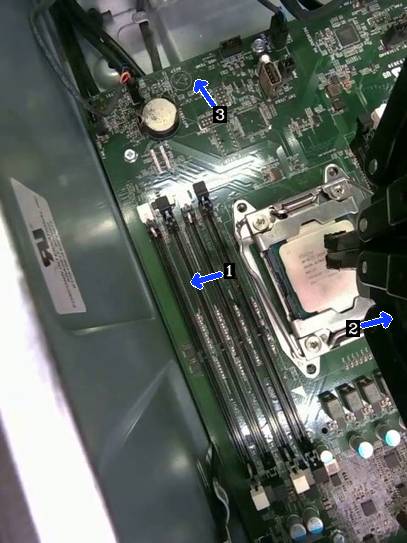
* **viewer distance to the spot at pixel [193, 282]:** 0.181 meters
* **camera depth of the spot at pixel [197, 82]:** 0.196 meters
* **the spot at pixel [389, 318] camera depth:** 0.096 meters
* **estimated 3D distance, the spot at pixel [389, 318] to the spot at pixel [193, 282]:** 0.104 meters
